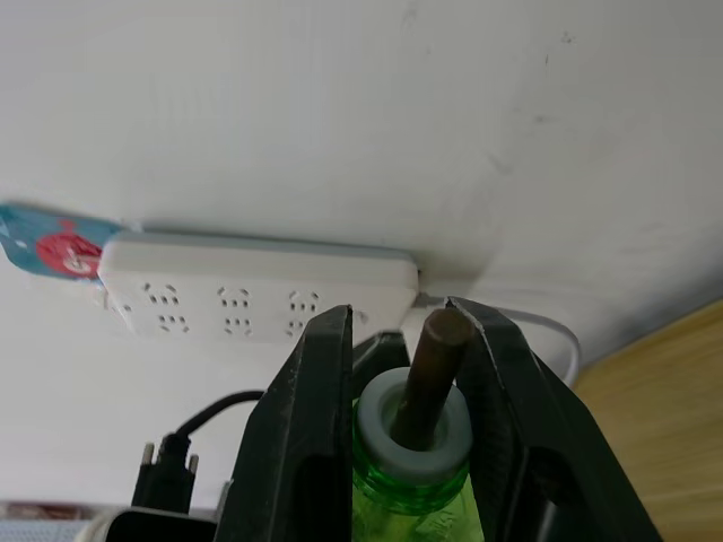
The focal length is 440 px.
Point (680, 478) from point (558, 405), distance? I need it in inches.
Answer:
approximately 11.4 inches
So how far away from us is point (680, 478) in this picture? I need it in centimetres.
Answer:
approximately 27.3 centimetres
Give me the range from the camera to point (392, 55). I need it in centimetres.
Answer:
approximately 17.5 centimetres
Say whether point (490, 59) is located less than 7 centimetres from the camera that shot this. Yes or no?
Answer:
no
